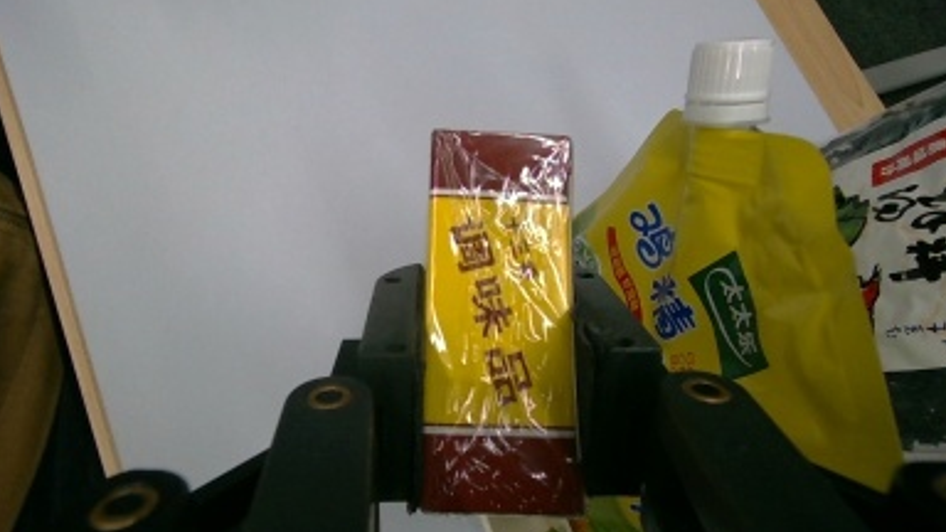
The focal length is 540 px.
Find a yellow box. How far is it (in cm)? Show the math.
Position in the image: (501, 333)
Edge pixels: (502, 134), (502, 511)
Size in pixels = 511 - 134 = 377 px
True size ~ 6.4 cm
Depth = focal length * true size / size in pixels = 540 * 6.4 / 377 = 9.2 cm
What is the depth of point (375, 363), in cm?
7.6
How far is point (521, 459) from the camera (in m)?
0.084
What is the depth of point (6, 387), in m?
0.322
